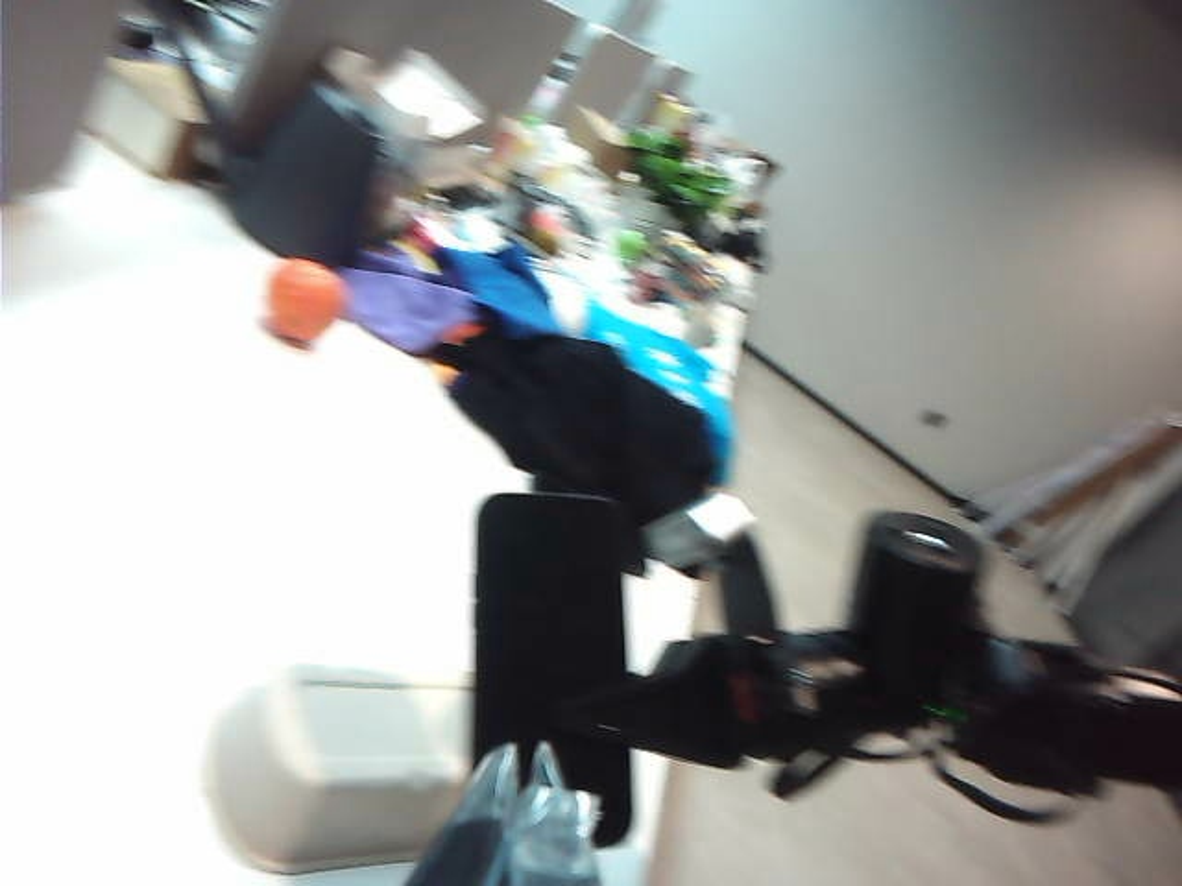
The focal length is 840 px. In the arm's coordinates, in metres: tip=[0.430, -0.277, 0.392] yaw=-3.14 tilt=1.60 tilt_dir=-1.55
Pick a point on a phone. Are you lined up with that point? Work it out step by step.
Phone: pixel (545, 611)
Spot straight below the gripper: below the picture
Gap right in the picture: about 0.070 m
Gap up in the picture: about 0.262 m
Picture right, in the arm's axes = (cos(yaw), sin(yaw)) = (cos(-3.14), sin(-3.14)) = (-1.000, -0.002)
Picture up, in the arm's axes = (-sin(yaw), cos(yaw)) = (0.002, -1.000)
Move = gap right * picture right + gap up * picture up = 0.070 * (-1.000, -0.002) + 0.262 * (0.002, -1.000) = (-0.069, -0.262) m
Goal = tip + move = (0.430, -0.277) + (-0.069, -0.262) = (0.361, -0.539) m
Length of the move = sqrt((-0.069)^2 + (-0.262)^2) = 0.271 m
Lined up (within 0.02 m)? 0.271 >= 0.02, so no
